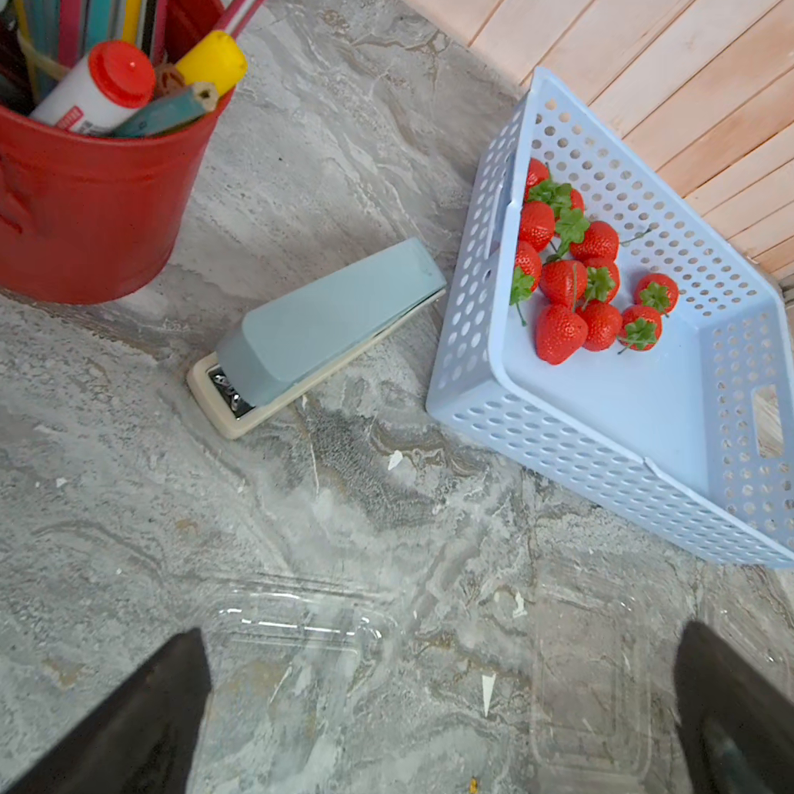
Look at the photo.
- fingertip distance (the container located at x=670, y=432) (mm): 425
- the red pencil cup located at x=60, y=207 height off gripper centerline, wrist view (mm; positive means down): -51
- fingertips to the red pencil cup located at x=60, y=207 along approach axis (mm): 112
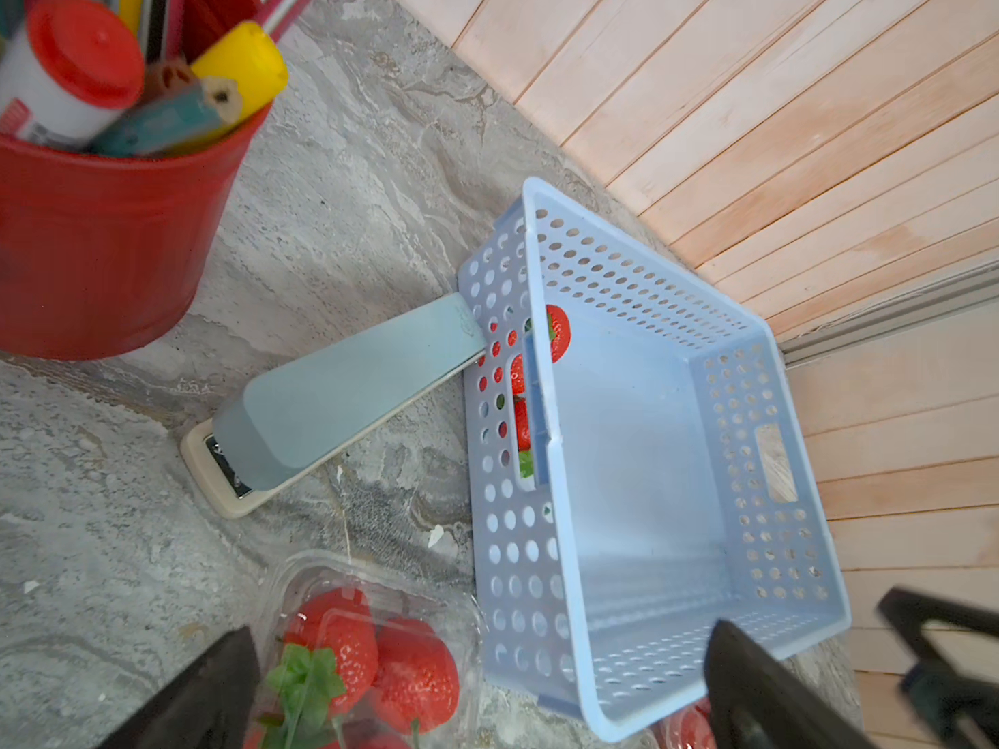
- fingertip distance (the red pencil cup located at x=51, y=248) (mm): 135
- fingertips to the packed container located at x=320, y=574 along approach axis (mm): 85
